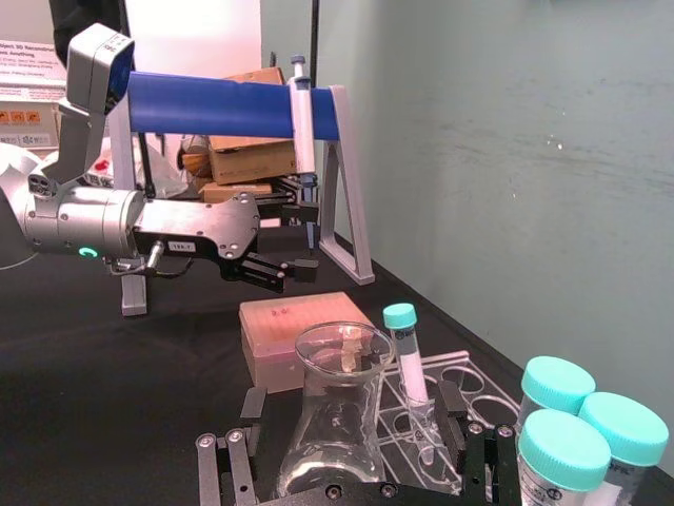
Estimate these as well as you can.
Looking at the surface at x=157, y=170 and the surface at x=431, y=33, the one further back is the surface at x=157, y=170.
